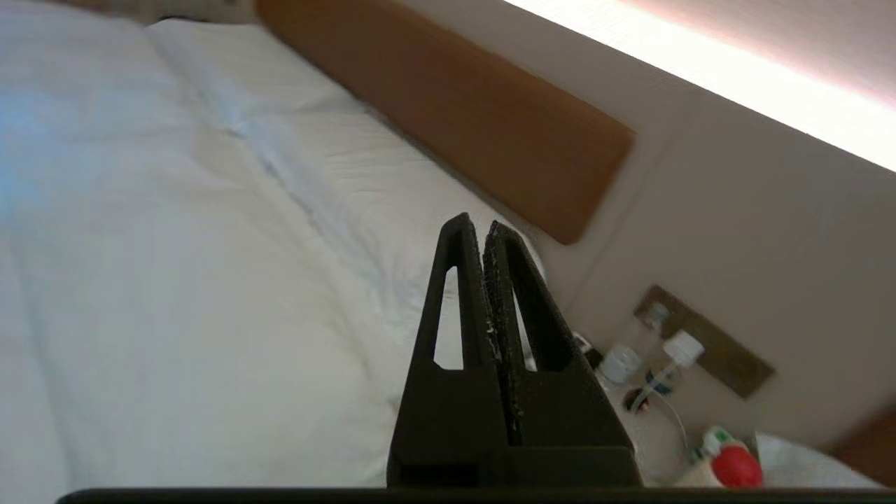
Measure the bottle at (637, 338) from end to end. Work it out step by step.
Physical size ≈ 21.1 cm
Endpoints: (609, 379), (663, 304)
Apparent size = √((663 − 609)² + (379 − 304)²) = 92 px
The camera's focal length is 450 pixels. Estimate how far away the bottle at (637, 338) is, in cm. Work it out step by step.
Distance = focal length × physical size ÷ apparent size = 450 × 21.1 ÷ 92 = 103.2 cm
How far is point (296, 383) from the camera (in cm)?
65.3
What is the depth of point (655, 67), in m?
0.876
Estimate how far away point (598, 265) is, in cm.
106.7
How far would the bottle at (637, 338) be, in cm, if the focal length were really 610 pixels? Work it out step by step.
Distance = focal length × physical size ÷ apparent size = 610 × 21.1 ÷ 92 = 139.9 cm
